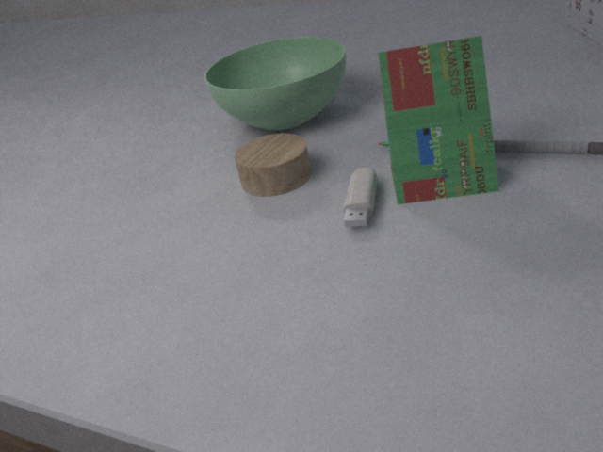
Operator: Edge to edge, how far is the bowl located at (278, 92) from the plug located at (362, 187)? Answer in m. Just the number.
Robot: 0.08
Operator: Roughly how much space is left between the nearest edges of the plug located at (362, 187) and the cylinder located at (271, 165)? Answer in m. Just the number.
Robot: 0.03
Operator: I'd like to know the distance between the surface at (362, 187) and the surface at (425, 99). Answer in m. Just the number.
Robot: 0.06
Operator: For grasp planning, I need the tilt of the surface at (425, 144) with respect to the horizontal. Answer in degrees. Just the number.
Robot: 62
